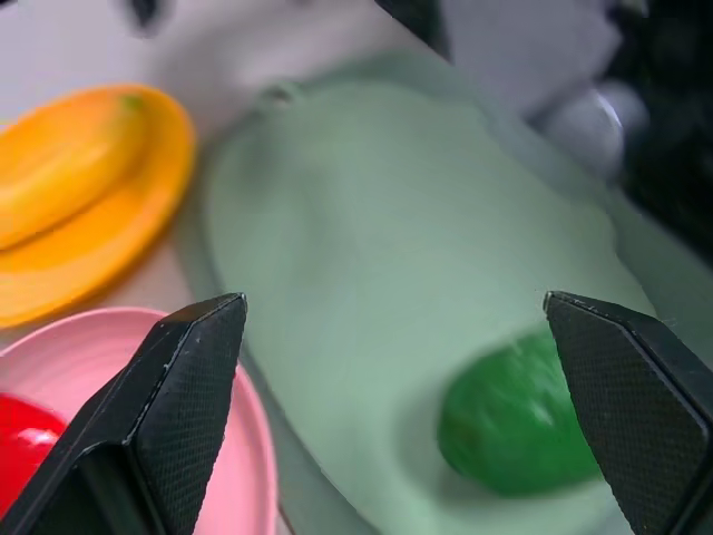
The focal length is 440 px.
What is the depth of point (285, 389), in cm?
20.2
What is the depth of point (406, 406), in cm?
18.9
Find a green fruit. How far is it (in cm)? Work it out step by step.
Location: (510, 435)
Endpoints: (483, 357), (531, 493)
Size in the image = √((531 − 483)² + (493 − 357)²) = 144 px
Actual size ≈ 4.5 cm
Distance = focal length × actual size / size in the image = 440 × 4.5 / 144 = 13.8 cm
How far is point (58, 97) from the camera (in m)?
0.364
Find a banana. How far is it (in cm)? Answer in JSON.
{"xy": [62, 158], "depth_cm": 28.6}
